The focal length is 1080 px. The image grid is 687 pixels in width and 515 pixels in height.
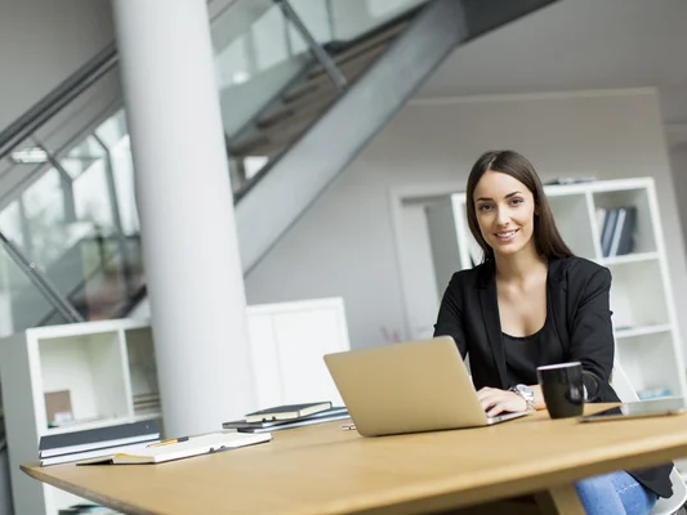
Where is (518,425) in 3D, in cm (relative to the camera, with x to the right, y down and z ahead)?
(30, 29, 183)

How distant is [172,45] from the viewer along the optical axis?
4.30 metres

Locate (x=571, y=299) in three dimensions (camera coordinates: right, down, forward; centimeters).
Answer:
(52, 10, 247)

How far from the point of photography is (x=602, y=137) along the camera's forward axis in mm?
8842

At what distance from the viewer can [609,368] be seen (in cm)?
238

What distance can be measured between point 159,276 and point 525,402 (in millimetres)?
2458

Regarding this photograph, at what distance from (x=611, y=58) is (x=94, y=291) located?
178 inches

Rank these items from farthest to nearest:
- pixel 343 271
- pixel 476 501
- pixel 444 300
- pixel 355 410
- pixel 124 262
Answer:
pixel 343 271 → pixel 124 262 → pixel 444 300 → pixel 355 410 → pixel 476 501

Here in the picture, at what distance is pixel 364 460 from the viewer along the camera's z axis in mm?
1621

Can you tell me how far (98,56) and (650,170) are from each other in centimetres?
540

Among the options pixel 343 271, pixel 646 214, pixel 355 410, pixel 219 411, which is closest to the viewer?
pixel 355 410

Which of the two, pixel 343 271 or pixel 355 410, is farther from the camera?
pixel 343 271

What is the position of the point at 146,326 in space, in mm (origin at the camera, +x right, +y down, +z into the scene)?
(-862, 301, 4695)

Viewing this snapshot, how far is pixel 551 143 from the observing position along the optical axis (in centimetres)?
863

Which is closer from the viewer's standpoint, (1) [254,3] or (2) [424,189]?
(1) [254,3]

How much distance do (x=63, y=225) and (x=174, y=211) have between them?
92 cm

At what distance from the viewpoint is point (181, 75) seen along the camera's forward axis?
4.30 m

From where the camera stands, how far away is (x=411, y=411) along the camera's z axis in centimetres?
194

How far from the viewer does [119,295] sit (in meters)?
4.93

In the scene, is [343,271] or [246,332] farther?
[343,271]

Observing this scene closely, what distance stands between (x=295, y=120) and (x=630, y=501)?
3.69 meters

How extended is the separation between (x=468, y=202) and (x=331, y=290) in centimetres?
507

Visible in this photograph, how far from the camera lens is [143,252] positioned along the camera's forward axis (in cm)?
433
